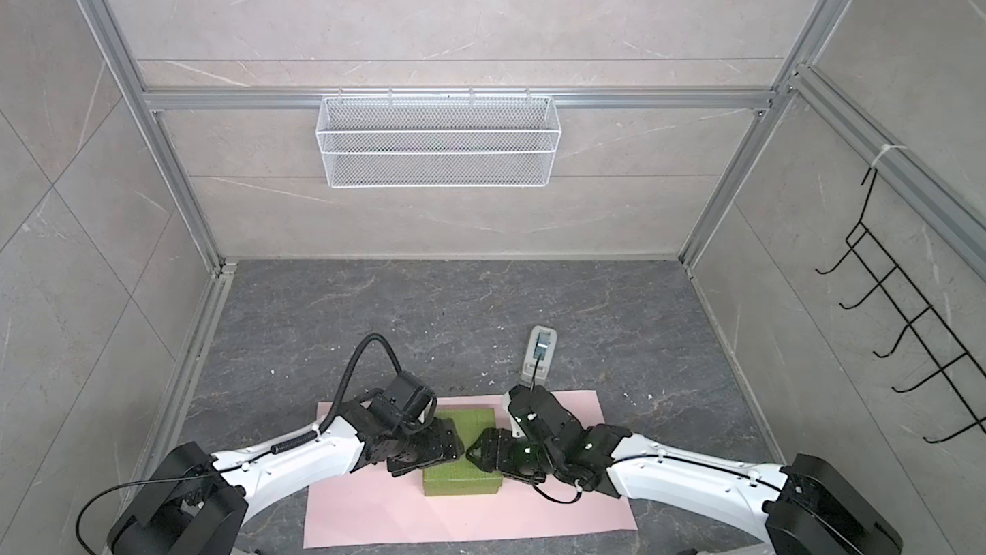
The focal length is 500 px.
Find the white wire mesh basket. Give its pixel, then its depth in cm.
(368, 147), 95.5 cm
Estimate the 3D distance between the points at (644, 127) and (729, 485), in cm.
74.5
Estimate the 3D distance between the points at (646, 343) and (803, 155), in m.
0.451
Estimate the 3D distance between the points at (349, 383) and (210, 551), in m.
0.262
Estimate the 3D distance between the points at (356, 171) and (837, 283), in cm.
87.6
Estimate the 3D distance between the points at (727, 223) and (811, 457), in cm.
81.9
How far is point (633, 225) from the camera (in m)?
1.199
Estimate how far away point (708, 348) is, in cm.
107.0
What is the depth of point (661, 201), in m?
1.135
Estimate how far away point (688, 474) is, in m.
0.527
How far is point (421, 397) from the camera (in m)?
0.694
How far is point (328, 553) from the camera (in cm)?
80.9
